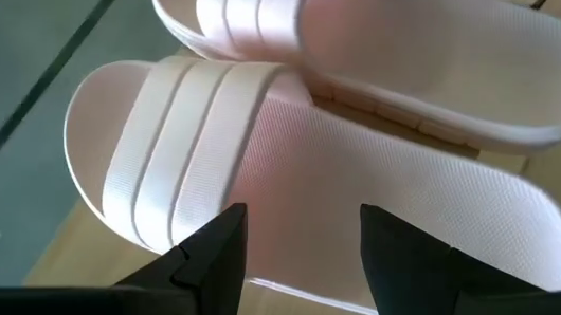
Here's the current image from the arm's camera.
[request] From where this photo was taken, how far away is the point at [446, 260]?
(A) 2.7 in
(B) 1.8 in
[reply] (A)
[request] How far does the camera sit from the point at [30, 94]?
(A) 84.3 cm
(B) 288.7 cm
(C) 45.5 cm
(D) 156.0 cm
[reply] (D)
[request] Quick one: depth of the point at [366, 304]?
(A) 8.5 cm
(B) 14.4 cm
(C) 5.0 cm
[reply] (B)
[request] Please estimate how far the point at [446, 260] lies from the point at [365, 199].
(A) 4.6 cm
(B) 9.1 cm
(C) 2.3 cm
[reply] (B)
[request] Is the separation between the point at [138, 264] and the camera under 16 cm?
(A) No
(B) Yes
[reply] (A)
